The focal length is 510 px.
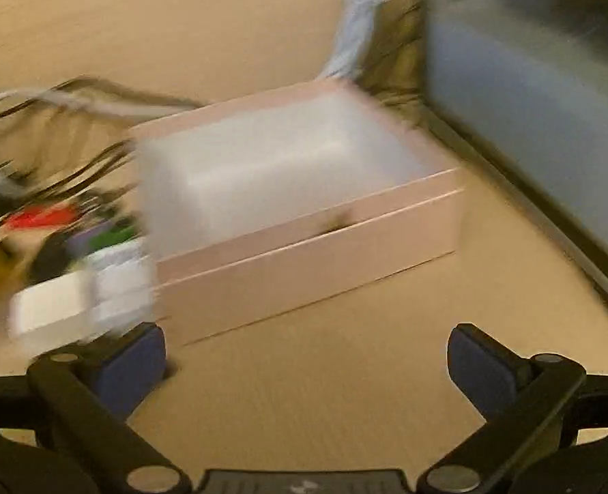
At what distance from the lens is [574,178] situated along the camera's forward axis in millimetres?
296

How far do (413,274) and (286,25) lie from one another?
11.78 inches

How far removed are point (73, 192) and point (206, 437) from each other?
1.043 feet

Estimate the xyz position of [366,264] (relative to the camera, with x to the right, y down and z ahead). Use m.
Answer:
(0.040, 0.011, 0.322)

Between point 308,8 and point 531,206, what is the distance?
0.974ft

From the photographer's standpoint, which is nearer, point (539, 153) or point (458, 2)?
point (539, 153)

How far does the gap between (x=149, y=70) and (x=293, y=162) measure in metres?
0.18

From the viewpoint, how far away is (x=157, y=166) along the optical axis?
430mm

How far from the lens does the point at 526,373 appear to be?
0.09 metres

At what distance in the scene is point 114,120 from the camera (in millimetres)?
495

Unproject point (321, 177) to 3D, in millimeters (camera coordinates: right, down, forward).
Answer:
(15, -61, 441)

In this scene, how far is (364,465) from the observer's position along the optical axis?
0.23m

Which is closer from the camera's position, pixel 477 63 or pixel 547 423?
pixel 547 423

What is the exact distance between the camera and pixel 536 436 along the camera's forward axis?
0.219ft

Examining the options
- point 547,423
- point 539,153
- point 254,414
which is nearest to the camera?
point 547,423

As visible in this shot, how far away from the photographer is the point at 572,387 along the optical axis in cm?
7.8

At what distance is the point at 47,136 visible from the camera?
0.48 m

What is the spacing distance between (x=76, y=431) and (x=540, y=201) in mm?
349

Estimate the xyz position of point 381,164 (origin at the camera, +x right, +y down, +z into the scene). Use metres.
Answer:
(0.063, -0.067, 0.409)

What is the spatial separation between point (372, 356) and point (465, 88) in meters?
0.25

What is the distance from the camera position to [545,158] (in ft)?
1.06

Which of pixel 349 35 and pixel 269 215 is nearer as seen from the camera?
pixel 269 215

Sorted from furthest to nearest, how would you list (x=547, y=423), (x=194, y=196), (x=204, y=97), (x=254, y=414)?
(x=204, y=97)
(x=194, y=196)
(x=254, y=414)
(x=547, y=423)
